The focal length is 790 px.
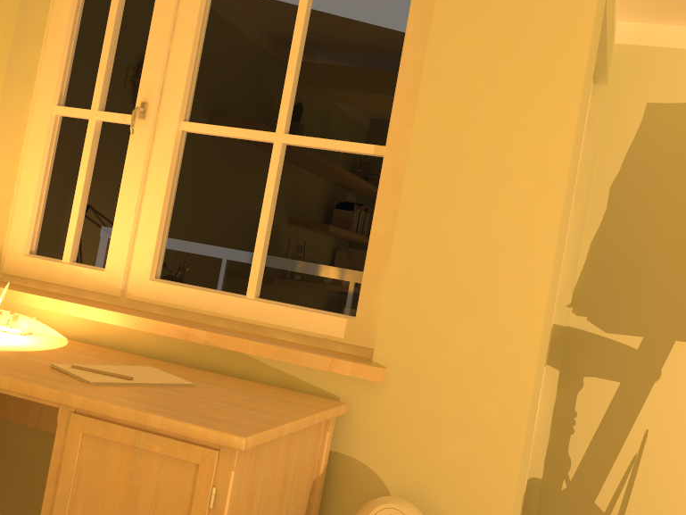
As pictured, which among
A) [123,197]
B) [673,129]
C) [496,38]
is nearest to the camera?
[496,38]

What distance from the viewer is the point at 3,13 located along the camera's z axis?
2.80 metres

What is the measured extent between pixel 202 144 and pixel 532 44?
1141 mm

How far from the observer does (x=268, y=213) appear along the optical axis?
2581 millimetres

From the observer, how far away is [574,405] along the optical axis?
3435 millimetres

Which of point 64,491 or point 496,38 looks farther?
point 496,38

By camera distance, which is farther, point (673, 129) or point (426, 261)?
point (673, 129)

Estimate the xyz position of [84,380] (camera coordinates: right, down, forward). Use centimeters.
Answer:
(-62, 30, 193)

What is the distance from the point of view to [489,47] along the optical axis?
225cm

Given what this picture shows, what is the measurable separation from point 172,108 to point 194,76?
13 cm

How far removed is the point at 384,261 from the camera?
2.43m

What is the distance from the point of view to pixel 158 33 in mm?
2750

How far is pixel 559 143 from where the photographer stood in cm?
216

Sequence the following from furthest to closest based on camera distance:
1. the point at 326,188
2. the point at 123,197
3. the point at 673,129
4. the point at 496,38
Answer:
the point at 673,129, the point at 123,197, the point at 326,188, the point at 496,38

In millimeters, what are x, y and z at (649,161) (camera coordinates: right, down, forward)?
(1340, -421, 3404)

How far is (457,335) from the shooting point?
2.22 metres

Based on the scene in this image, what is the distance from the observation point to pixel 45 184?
2.89 metres

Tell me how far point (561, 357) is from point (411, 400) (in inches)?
55.7

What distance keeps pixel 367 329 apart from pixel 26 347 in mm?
986

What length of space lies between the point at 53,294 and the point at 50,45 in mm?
907

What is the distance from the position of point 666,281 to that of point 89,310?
2.33 metres

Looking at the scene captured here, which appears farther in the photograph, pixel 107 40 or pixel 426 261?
pixel 107 40

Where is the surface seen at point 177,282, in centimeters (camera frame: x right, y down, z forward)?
(-56, 8, 269)
